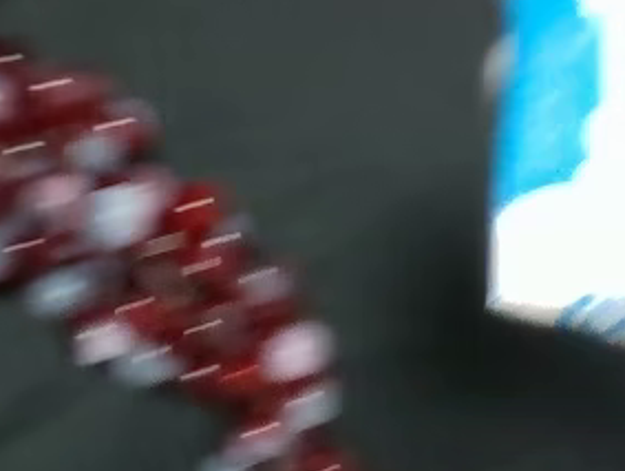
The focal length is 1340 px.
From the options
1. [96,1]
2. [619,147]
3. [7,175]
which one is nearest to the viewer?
[619,147]

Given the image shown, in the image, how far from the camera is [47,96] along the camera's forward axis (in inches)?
16.16

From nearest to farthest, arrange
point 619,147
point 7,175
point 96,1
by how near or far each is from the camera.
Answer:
point 619,147
point 7,175
point 96,1

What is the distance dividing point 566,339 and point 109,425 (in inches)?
7.91

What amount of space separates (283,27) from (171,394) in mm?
150

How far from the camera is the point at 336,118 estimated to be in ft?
1.684

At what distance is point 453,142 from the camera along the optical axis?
538 millimetres

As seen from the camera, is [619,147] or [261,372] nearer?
[619,147]

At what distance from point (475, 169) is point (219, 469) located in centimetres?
16.9

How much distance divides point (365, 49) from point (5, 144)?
174 millimetres

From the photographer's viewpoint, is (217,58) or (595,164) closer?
(595,164)

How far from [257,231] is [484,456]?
0.403ft

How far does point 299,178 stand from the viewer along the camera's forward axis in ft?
1.638

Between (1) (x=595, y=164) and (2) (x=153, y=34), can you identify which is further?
(2) (x=153, y=34)

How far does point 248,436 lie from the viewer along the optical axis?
0.434 metres

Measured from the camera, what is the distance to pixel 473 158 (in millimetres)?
541

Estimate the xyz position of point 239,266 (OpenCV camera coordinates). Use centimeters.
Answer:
(-2.3, 1.0, 42.2)

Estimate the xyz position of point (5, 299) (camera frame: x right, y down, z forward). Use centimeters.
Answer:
(-10.0, 2.1, 43.1)

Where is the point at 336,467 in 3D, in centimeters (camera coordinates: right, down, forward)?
(0.8, 7.9, 45.6)

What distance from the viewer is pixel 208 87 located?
49.0cm

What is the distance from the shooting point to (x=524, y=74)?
0.264m

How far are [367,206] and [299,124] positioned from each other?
40 millimetres

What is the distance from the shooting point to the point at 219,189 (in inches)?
18.90
